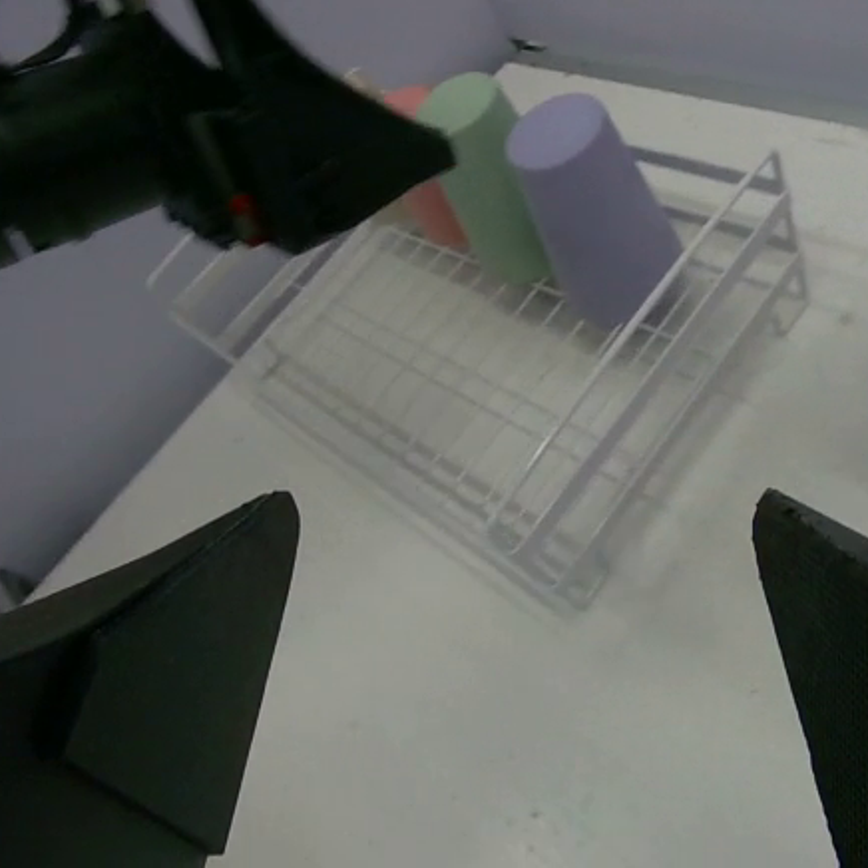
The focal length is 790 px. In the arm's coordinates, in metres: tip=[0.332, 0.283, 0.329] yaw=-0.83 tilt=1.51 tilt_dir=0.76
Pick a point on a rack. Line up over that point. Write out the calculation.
Rack: at (518, 421)
Where the gripper would land: (780, 785)
Offset right in the image: about -0.136 m
Offset up in the image: about 0.247 m
Image right, in the arm's axes = (cos(yaw), sin(yaw)) = (cos(-0.83), sin(-0.83)) = (0.675, -0.738)
Image up, in the arm's axes = (-sin(yaw), cos(yaw)) = (0.738, 0.675)
Move = offset right * image right + offset up * image up = -0.136 * (0.675, -0.738) + 0.247 * (0.738, 0.675) = (0.090, 0.267) m
New position = tip + move = (0.332, 0.283) + (0.090, 0.267) = (0.422, 0.550) m
Distance to move = sqrt(0.090^2 + 0.267^2) = 0.282 m
Lined up before the move (within 0.02 m)? 0.282 >= 0.02, so no
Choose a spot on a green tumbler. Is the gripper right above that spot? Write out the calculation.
Green tumbler: at (464, 106)
Where the gripper would land: (780, 785)
Offset right in the image: about -0.094 m
Offset up in the image: about 0.357 m
Image right, in the arm's axes = (cos(yaw), sin(yaw)) = (cos(-0.83), sin(-0.83)) = (0.675, -0.738)
Image up, in the arm's axes = (-sin(yaw), cos(yaw)) = (0.738, 0.675)
Move = offset right * image right + offset up * image up = -0.094 * (0.675, -0.738) + 0.357 * (0.738, 0.675) = (0.200, 0.310) m
New position = tip + move = (0.332, 0.283) + (0.200, 0.310) = (0.532, 0.593) m
Distance to move = sqrt(0.200^2 + 0.310^2) = 0.369 m
Lined up (within 0.02 m)? 0.369 >= 0.02, so no
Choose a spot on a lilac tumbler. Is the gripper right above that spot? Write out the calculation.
Lilac tumbler: at (612, 241)
Where the gripper would land: (780, 785)
Offset right in the image: about -0.027 m
Offset up in the image: about 0.276 m
Image right, in the arm's axes = (cos(yaw), sin(yaw)) = (cos(-0.83), sin(-0.83)) = (0.675, -0.738)
Image up, in the arm's axes = (-sin(yaw), cos(yaw)) = (0.738, 0.675)
Move = offset right * image right + offset up * image up = -0.027 * (0.675, -0.738) + 0.276 * (0.738, 0.675) = (0.185, 0.206) m
New position = tip + move = (0.332, 0.283) + (0.185, 0.206) = (0.517, 0.489) m
Distance to move = sqrt(0.185^2 + 0.206^2) = 0.277 m
Lined up (within 0.02 m)? 0.277 >= 0.02, so no
